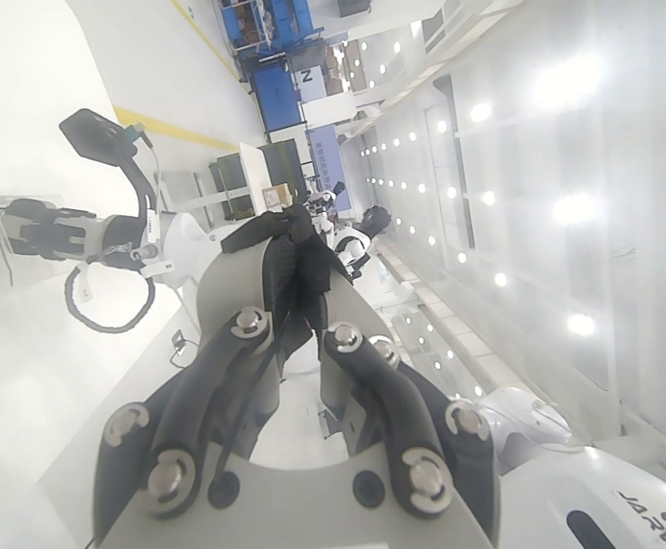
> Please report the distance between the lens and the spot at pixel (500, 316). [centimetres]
609.4 centimetres
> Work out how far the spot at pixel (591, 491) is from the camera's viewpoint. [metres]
0.406 metres
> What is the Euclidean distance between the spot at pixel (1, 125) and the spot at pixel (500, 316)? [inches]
260.8 inches
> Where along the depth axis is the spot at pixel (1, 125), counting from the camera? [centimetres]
35.4 centimetres
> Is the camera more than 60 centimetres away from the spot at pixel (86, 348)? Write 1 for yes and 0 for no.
0
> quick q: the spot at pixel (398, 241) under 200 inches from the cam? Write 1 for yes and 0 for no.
0
